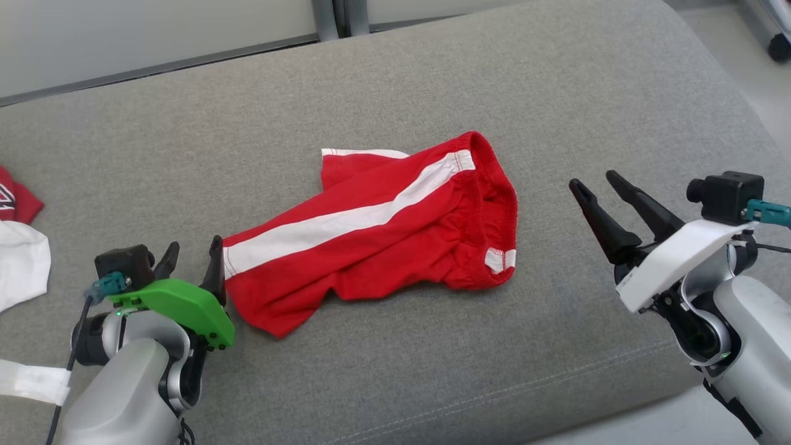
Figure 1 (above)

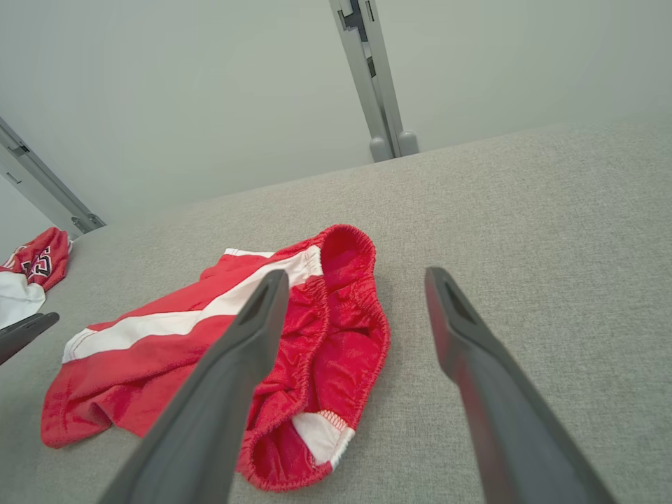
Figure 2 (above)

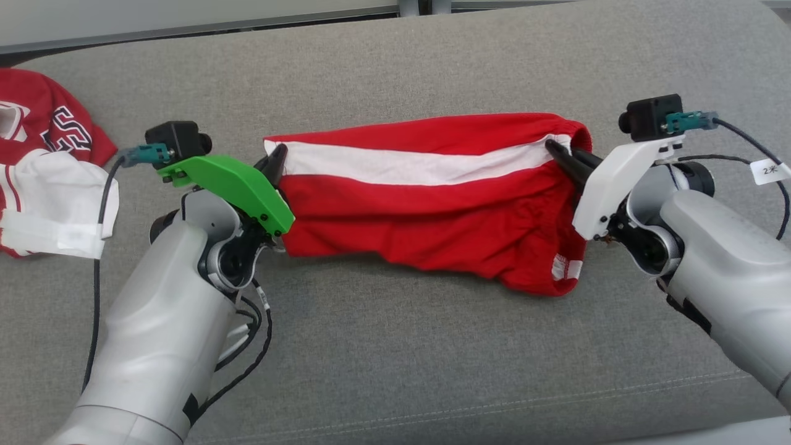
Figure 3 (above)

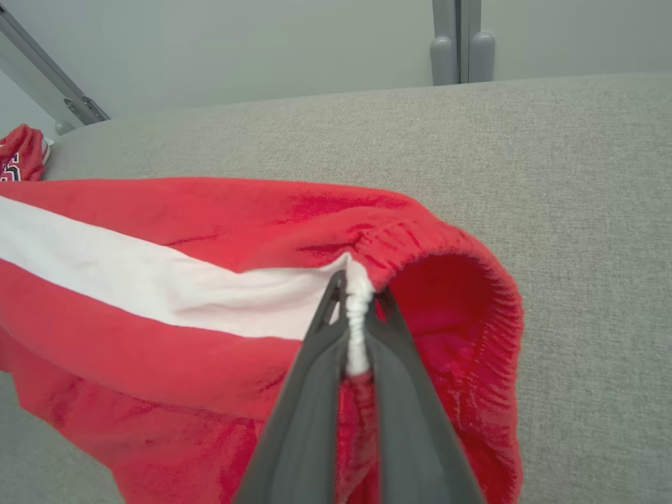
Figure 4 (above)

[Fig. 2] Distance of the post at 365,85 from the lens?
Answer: 72.7 cm
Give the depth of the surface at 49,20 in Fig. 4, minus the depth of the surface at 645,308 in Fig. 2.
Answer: 56.5 cm
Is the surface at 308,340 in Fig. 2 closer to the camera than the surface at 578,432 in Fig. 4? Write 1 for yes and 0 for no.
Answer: 0
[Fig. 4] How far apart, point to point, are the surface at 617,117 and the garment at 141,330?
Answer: 33.5 cm
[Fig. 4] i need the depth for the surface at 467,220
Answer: 22.1 cm
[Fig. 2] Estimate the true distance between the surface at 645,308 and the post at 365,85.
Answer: 66.3 cm
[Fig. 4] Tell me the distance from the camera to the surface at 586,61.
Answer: 54.8 cm
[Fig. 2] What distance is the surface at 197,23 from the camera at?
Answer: 69.2 cm
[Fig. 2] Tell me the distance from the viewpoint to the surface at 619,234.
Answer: 25.3 cm
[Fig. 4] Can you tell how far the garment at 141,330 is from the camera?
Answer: 16.4 cm
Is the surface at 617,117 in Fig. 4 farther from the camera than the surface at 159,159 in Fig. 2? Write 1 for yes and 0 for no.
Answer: 0
